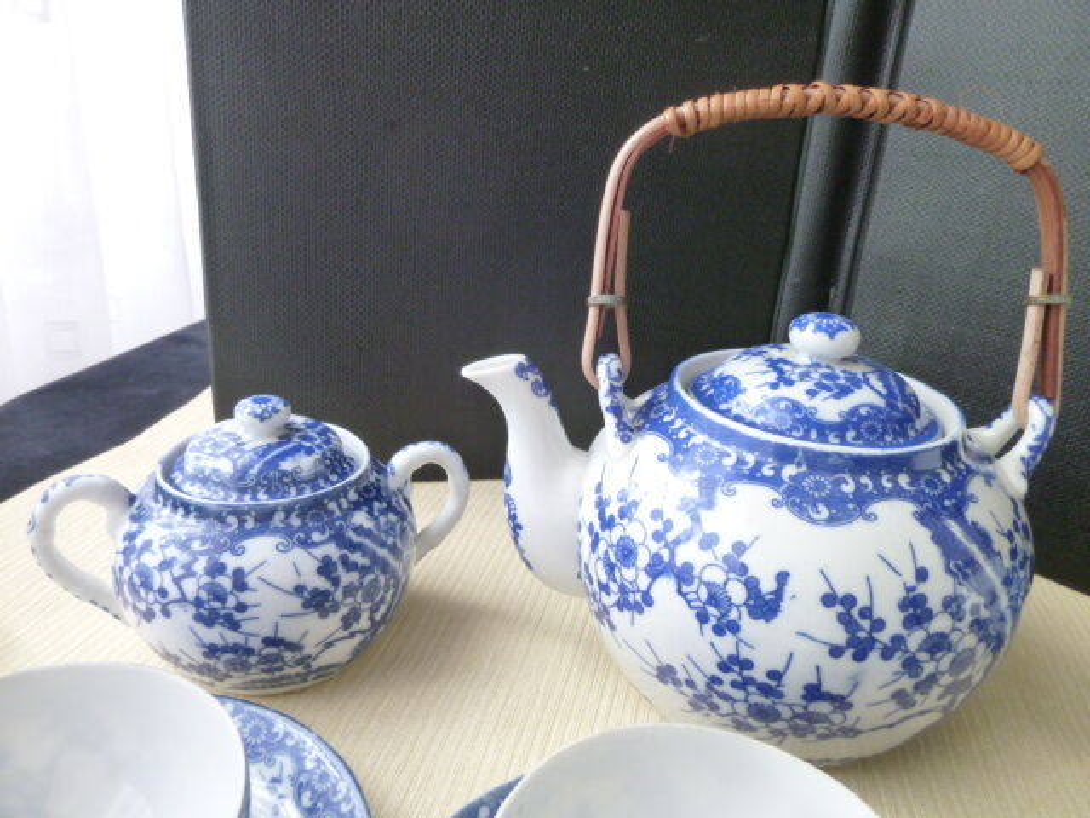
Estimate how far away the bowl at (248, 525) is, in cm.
26.2
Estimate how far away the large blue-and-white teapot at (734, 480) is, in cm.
23.8
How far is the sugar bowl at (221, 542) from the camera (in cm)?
26.2
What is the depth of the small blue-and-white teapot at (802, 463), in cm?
23.8
